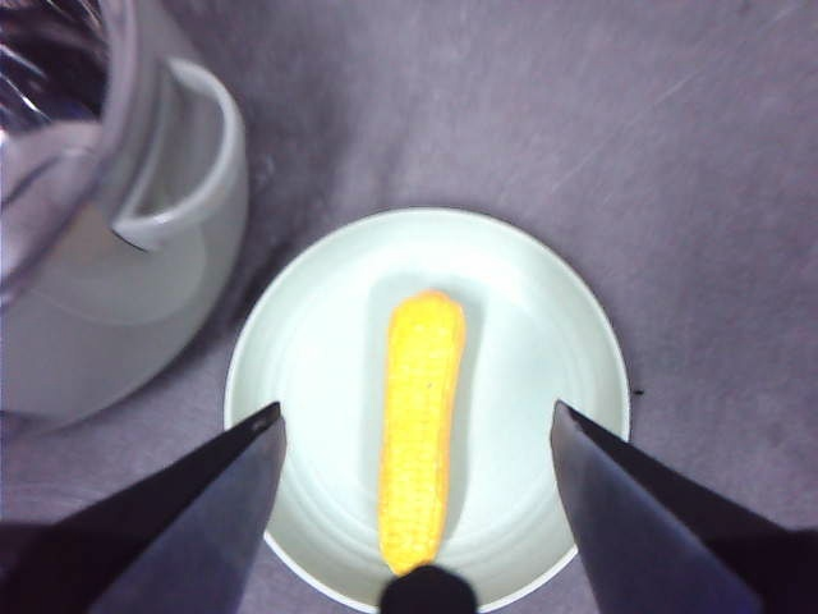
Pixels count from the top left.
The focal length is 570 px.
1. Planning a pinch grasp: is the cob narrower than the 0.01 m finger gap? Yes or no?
No
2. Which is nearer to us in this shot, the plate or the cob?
The cob
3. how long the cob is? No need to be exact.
0.13 m
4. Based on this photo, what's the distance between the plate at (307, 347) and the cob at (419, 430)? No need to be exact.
0.09 m
